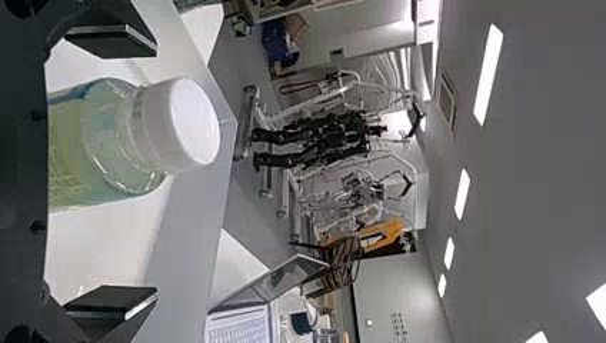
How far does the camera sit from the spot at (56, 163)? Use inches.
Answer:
Close to 5.0 in.
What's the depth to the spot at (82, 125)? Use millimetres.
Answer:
Its depth is about 123 mm.
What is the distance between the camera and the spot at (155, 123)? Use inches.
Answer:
Close to 4.8 in.
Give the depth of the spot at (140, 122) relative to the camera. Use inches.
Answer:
It's 4.8 in away.
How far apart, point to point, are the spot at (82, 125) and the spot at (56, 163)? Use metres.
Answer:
Straight line: 0.021 m.
